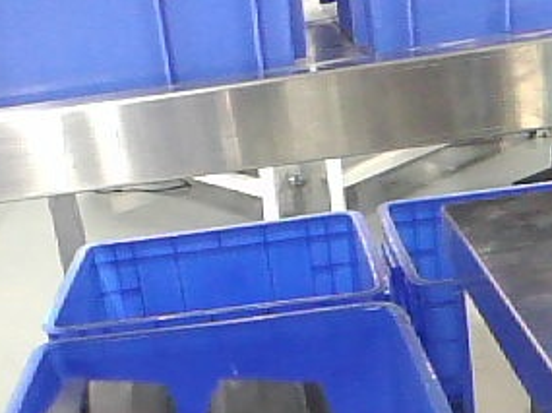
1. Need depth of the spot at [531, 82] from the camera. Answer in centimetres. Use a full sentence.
The depth of the spot at [531, 82] is 63.7 centimetres.
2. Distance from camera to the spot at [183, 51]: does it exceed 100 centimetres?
No
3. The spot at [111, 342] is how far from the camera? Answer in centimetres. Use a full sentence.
Along the camera's viewing axis, the spot at [111, 342] is 108.9 centimetres out.
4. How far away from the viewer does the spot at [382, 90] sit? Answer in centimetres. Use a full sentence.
Along the camera's viewing axis, the spot at [382, 90] is 63.5 centimetres out.
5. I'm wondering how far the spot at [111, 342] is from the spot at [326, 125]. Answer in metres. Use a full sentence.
The distance of the spot at [326, 125] from the spot at [111, 342] is about 0.543 metres.
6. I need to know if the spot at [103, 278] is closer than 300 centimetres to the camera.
Yes
